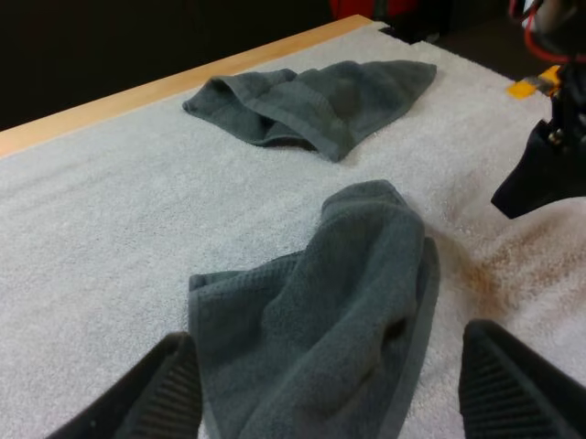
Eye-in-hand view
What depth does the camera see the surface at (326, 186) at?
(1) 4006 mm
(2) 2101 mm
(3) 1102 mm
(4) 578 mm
(4)
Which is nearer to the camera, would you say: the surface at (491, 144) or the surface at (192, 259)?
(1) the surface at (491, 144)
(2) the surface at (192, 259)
(2)
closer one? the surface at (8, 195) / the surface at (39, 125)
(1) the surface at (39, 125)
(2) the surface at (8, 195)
(2)
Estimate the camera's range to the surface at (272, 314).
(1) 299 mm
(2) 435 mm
(2)
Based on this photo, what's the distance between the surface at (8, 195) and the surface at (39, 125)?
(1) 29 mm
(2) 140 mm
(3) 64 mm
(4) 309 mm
(2)
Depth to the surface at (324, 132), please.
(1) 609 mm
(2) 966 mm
(1)
